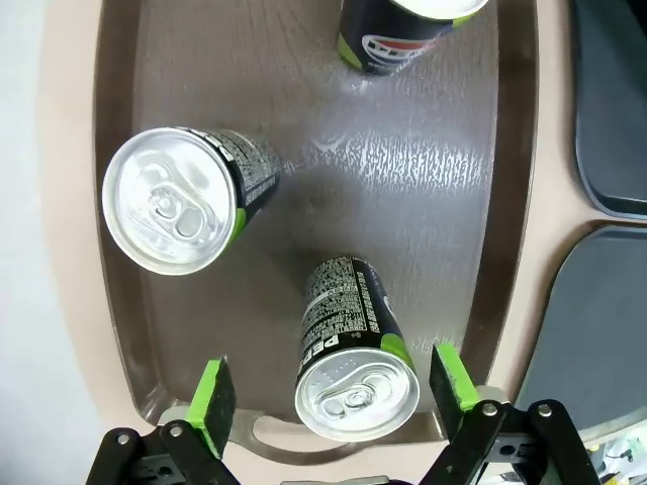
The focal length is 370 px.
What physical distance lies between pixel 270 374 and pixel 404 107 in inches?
8.71

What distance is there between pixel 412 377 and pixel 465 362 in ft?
0.538

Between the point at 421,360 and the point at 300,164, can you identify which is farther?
the point at 421,360

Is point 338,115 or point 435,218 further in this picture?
point 435,218

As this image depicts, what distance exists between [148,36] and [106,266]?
163 millimetres

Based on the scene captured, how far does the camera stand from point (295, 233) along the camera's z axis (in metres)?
0.244

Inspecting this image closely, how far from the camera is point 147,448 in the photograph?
8.0 centimetres

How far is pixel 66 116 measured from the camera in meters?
0.216

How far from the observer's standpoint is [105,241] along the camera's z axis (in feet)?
0.735

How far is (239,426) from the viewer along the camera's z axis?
28.4 centimetres

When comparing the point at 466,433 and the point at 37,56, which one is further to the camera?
the point at 37,56

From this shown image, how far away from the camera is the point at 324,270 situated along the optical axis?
0.764 ft

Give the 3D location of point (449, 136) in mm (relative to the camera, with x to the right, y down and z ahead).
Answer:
(83, -73, 225)

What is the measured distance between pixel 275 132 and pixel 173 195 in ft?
0.398

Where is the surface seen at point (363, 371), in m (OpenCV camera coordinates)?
(0.016, 0.048, 0.136)

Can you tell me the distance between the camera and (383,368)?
13.6 centimetres

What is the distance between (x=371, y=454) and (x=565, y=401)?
212 millimetres

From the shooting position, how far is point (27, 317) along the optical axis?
270 millimetres

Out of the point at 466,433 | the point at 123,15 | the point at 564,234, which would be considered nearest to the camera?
the point at 466,433

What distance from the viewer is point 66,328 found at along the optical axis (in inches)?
10.69

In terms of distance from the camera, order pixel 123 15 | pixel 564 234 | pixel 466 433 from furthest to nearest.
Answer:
pixel 564 234 → pixel 123 15 → pixel 466 433

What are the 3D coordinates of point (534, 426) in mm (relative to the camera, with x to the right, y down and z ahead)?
(61, 52, 85)

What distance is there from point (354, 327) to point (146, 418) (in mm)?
239
